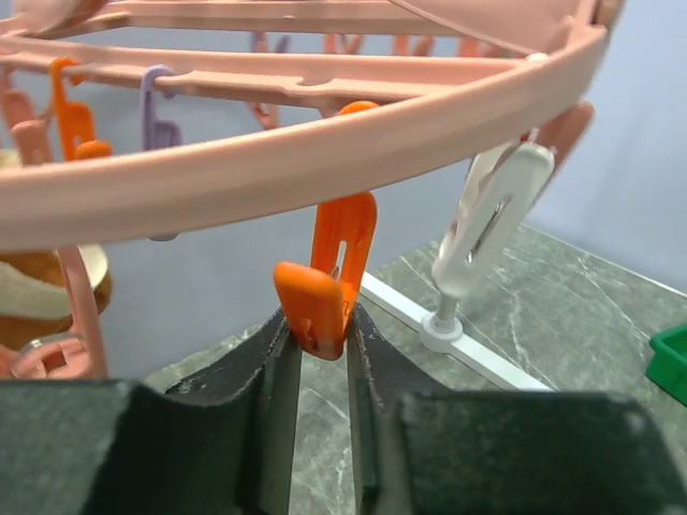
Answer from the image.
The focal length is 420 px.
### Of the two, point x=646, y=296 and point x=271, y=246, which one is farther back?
point x=646, y=296

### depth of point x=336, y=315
112 millimetres

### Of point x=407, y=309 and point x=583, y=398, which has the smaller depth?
point x=583, y=398

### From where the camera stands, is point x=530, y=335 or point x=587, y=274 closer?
point x=530, y=335

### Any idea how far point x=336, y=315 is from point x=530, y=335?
595 millimetres

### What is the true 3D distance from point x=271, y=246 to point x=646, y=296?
653 millimetres

